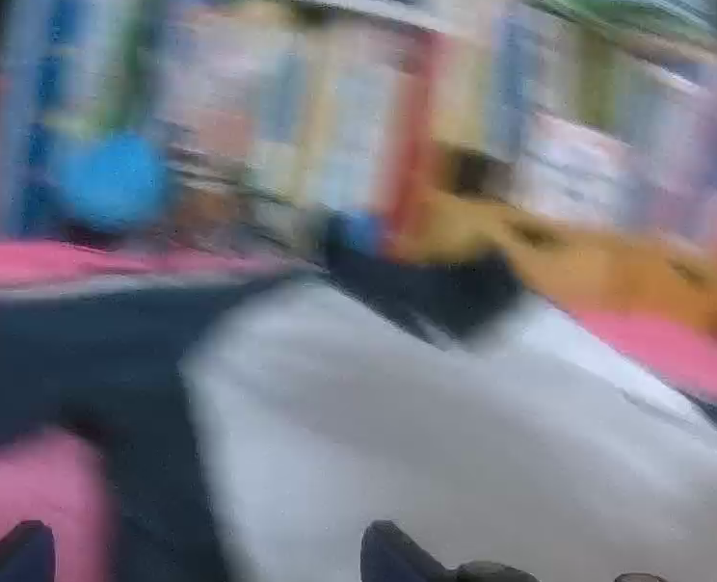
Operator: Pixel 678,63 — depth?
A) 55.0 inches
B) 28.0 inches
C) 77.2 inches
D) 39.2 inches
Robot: B)
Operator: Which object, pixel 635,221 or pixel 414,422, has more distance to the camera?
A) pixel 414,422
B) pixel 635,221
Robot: B)
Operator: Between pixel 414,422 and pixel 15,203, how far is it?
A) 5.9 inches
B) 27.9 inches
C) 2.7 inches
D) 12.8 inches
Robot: D)
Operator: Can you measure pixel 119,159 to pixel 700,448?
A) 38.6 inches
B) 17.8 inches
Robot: B)
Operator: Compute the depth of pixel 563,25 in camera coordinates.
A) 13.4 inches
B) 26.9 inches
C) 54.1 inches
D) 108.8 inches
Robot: B)
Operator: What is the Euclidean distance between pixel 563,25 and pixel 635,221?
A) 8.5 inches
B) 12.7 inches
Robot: A)
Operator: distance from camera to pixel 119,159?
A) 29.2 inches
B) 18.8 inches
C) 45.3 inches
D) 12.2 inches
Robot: B)
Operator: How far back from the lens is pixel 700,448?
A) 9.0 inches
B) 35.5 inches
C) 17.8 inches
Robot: C)
